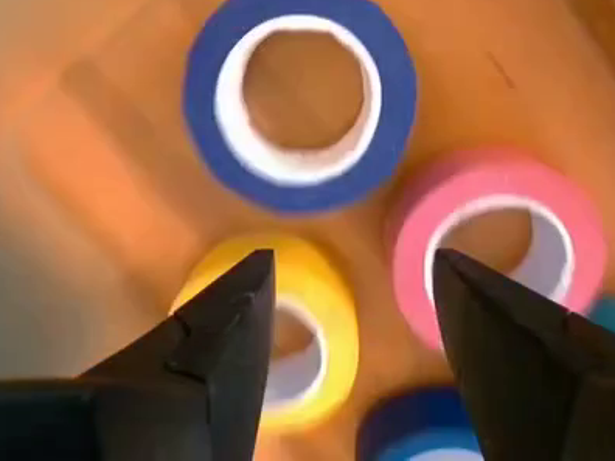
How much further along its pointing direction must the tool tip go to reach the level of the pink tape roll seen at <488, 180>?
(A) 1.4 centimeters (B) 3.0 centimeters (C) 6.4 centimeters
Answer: (B)
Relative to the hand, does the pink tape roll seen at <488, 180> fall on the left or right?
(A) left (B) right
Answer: (B)
